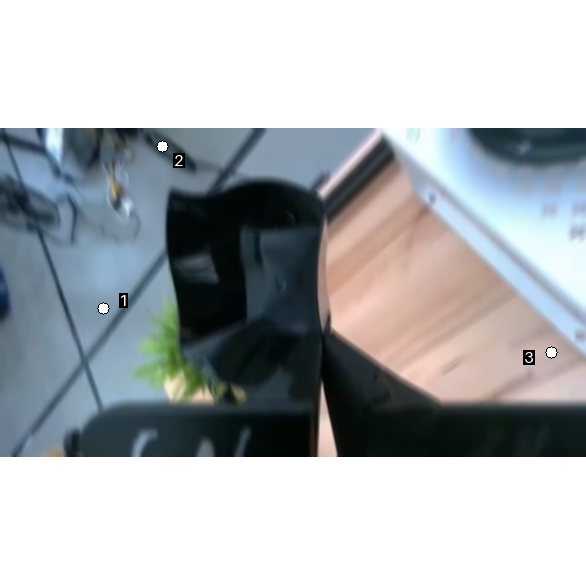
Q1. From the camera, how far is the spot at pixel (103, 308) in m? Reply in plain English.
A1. The spot at pixel (103, 308) sits about 2.21 metres away.

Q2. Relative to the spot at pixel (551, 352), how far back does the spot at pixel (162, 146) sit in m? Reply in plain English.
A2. I'd say 1.51 metres.

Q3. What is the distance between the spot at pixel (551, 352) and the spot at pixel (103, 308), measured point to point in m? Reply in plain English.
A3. Straight line: 2.57 metres.

